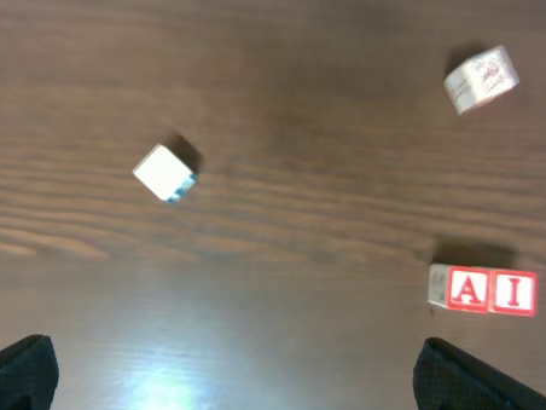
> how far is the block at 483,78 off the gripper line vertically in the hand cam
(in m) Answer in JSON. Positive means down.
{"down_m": -0.040}
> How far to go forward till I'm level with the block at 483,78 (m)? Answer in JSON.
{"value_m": 0.225}
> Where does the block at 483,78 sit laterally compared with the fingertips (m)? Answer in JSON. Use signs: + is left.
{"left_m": -0.181}
